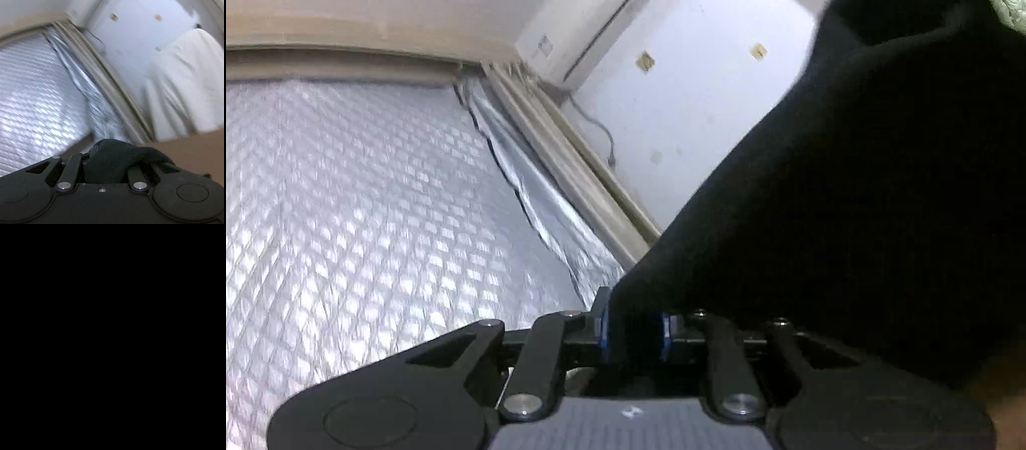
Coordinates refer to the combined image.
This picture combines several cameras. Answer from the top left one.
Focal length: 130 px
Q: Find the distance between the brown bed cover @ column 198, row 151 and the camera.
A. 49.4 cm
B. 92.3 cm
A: A
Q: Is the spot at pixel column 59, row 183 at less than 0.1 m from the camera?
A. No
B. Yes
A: B
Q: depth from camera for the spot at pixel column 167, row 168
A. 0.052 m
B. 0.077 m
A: B
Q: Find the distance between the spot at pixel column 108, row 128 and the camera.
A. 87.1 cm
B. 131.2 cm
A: B
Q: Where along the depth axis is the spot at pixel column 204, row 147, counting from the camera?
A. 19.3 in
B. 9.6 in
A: A
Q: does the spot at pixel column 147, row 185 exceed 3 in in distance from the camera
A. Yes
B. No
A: B
